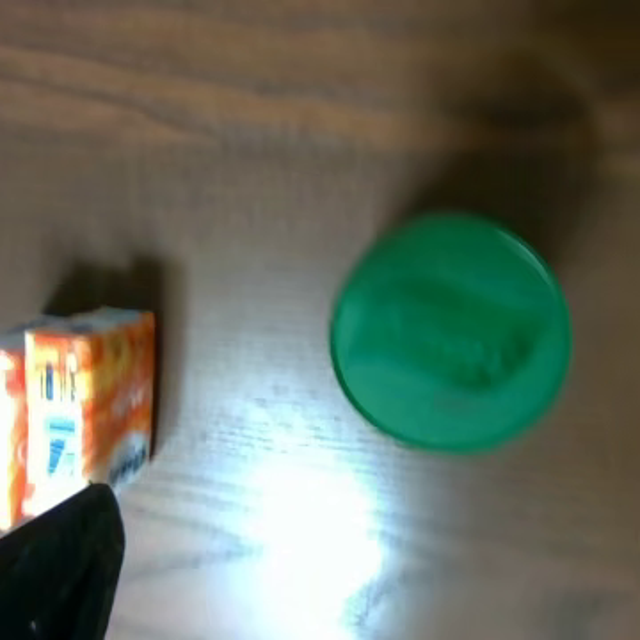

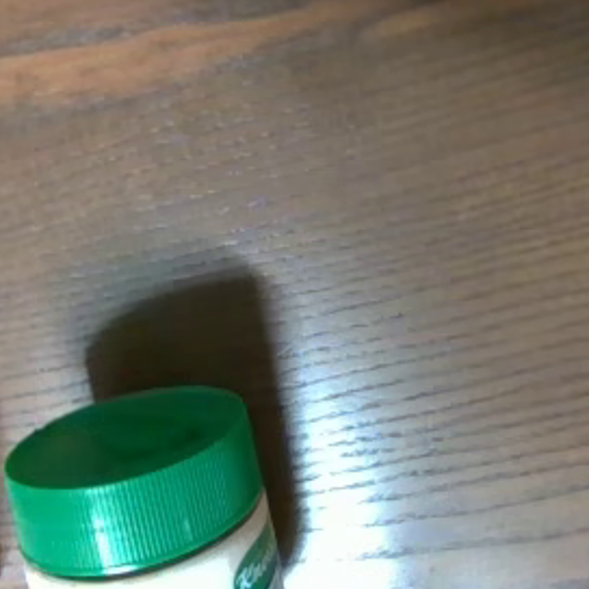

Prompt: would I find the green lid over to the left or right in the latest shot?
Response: left

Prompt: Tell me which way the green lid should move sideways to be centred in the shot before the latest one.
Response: left

